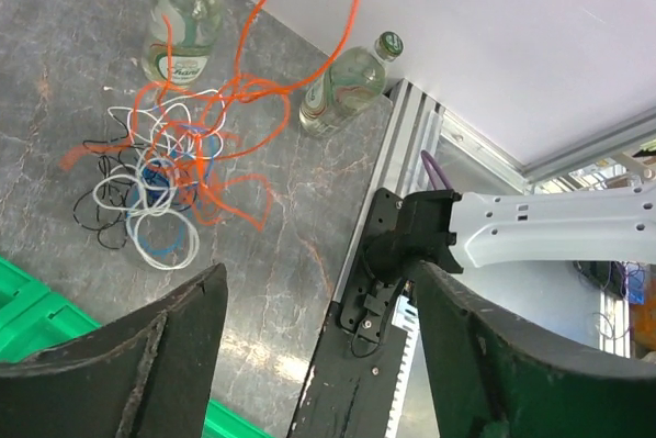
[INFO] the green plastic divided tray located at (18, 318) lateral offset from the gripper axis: Left: 8.5 in.
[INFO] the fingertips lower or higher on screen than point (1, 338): Higher.
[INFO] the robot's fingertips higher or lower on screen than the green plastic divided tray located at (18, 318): Higher.
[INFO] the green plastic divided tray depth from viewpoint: 11.9 in.
